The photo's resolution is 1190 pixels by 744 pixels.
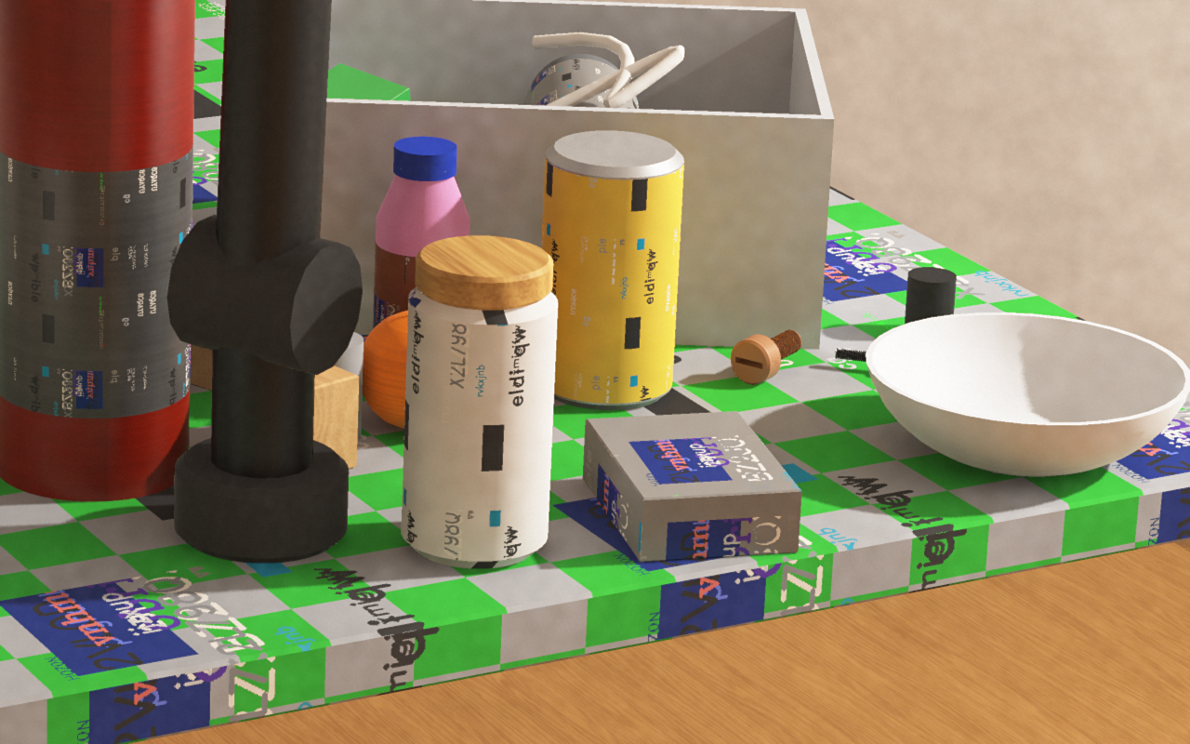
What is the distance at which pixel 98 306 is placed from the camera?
6.612 feet

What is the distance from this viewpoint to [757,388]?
222.3cm

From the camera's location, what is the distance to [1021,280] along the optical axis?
456.9 cm

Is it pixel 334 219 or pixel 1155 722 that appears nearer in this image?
pixel 334 219

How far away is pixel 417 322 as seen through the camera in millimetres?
1964

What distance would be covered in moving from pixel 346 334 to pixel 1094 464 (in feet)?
1.20

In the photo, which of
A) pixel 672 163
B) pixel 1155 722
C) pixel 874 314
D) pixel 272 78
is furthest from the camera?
pixel 1155 722

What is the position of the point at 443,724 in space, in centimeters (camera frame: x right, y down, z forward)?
(-12.5, 29.2, 378.1)

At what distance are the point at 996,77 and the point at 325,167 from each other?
233.3 centimetres

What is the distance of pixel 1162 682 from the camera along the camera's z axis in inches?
154.68

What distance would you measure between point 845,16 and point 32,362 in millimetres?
2561

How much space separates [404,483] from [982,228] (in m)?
2.61

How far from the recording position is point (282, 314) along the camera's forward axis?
6.383 ft

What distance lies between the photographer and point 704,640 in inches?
156.32

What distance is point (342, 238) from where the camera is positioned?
2.25 m

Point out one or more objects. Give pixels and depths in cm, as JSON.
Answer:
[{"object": "box", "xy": [691, 486], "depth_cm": 201.4}, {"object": "jar", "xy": [479, 402], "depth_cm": 196.0}]

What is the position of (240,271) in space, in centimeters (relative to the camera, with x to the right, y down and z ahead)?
(-15.2, -4.3, 195.7)
